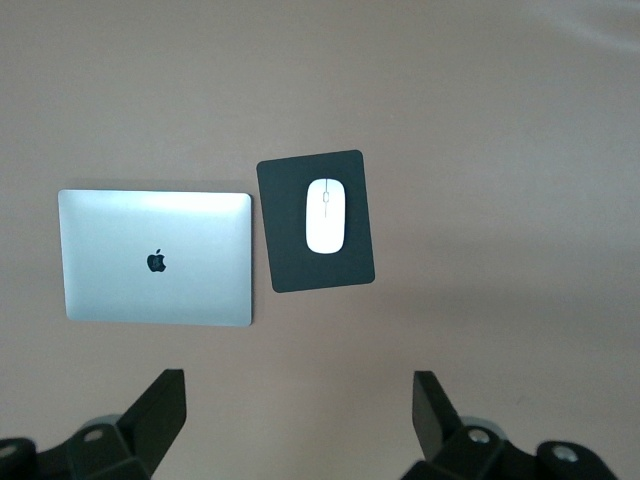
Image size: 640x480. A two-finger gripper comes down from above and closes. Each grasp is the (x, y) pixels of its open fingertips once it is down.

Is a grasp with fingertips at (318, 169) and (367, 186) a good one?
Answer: No

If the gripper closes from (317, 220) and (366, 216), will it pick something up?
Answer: No

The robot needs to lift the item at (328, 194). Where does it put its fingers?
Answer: [[301, 217], [351, 217]]

